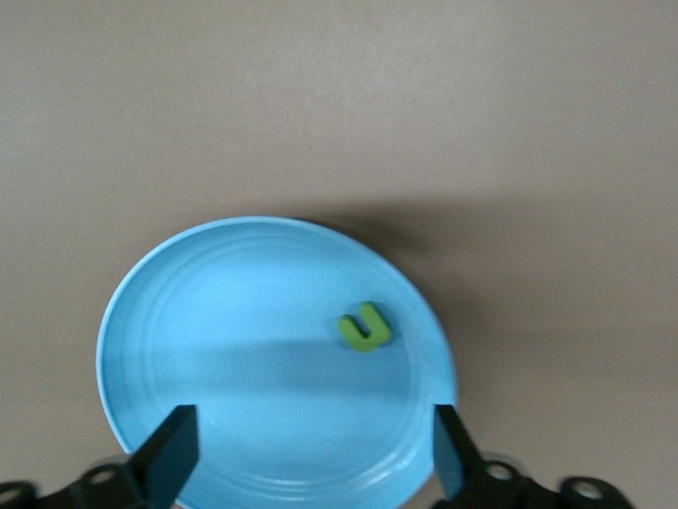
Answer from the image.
How do point (110, 331) and point (626, 57) compare, which is closer to the camera?
Answer:
point (626, 57)
How do point (646, 216) and point (96, 396) compare, which is closer to the camera?
Answer:
point (646, 216)
what depth is point (548, 247) at
Roughly is fine.
Answer:
21 centimeters
What is the depth value of point (345, 269)? Roughly is fine.
Answer:
22 centimeters
